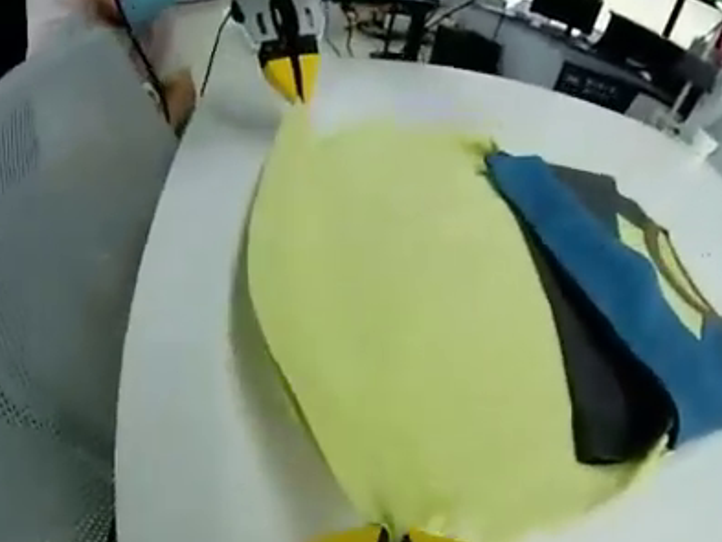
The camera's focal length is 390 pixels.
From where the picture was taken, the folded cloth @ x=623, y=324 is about 220 millimetres away.
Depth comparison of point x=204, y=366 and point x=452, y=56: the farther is point x=452, y=56.
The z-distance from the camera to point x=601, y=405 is 187 millimetres.
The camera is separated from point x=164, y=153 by 336 millimetres.
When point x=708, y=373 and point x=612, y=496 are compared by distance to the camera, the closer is point x=612, y=496.
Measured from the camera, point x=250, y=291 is 219 millimetres away.
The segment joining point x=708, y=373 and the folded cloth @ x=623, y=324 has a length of 113 millimetres.
